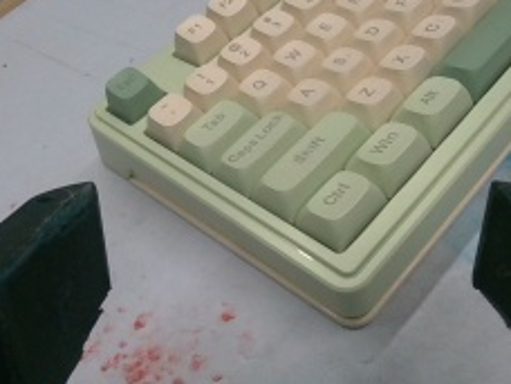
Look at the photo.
Would a 10 millimeters slot accommodate the Ctrl key near (341, 209) widthwise? Reply YES or NO.
NO

depth of the keyboard
In mm, please. Reply in plain English.
Depth: 168 millimeters.

distance from camera to the Ctrl key near (341, 209)? In mm, please. Reply in plain English.
Its depth is about 137 millimeters.

Depth to the wide green key near (489, 48), please. In mm, please. Reply in plain English.
It's 160 millimeters away.

